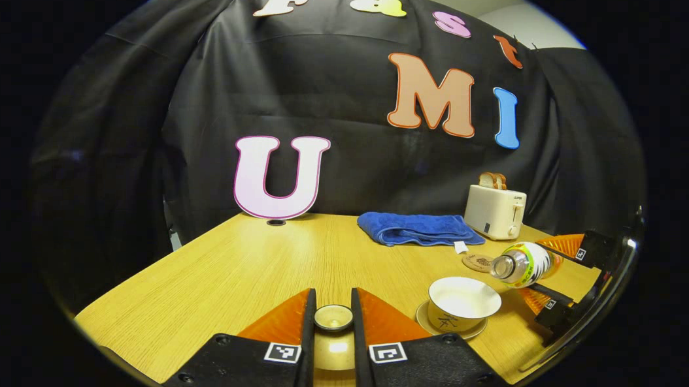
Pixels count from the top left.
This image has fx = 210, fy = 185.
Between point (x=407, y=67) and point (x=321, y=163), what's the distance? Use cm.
Estimated: 47.4 cm.

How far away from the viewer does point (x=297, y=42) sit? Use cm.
About 51.9 cm from the camera.

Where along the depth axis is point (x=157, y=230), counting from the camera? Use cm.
Around 45.9 cm.

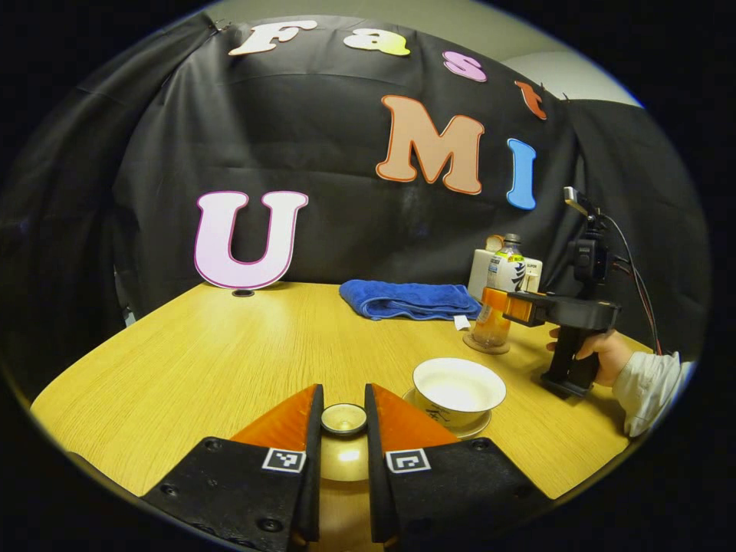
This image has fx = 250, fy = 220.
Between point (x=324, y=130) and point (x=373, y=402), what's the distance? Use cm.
Estimated: 66.9 cm.

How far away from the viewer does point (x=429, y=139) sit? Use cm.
About 58.4 cm from the camera.

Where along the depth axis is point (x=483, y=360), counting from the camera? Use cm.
Around 32.4 cm.

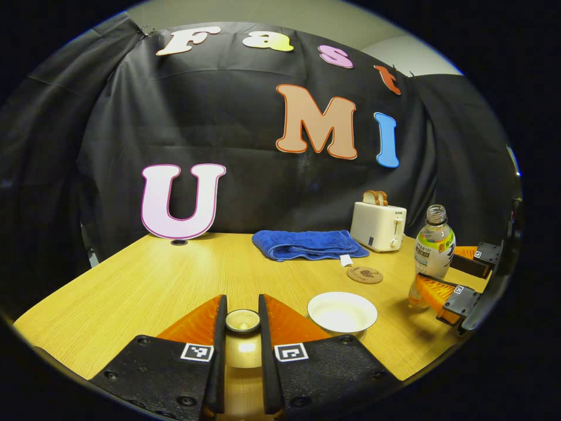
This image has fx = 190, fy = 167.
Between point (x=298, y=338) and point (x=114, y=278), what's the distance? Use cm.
Estimated: 34.9 cm.

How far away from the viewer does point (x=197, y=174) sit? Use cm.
About 58.8 cm from the camera.

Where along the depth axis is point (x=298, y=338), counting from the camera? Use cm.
Around 8.4 cm.

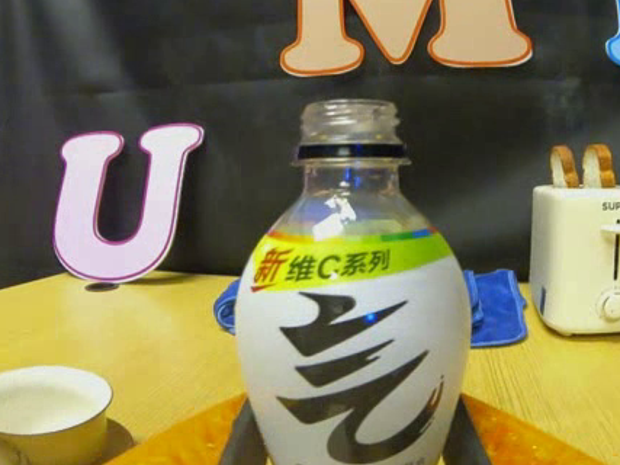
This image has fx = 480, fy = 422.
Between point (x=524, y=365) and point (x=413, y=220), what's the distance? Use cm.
Estimated: 35.8 cm.

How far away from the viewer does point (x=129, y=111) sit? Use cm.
About 74.2 cm from the camera.

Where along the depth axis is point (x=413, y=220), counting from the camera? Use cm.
Around 11.2 cm.

